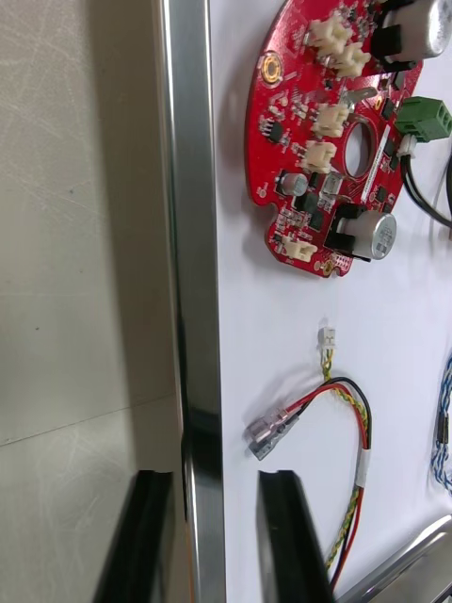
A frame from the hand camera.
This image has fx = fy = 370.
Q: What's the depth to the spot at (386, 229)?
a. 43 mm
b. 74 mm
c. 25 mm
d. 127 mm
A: d
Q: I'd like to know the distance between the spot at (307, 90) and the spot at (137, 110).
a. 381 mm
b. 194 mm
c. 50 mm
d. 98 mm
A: c
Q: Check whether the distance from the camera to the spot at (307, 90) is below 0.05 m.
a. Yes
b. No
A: b
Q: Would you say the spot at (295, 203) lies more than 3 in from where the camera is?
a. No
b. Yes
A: b
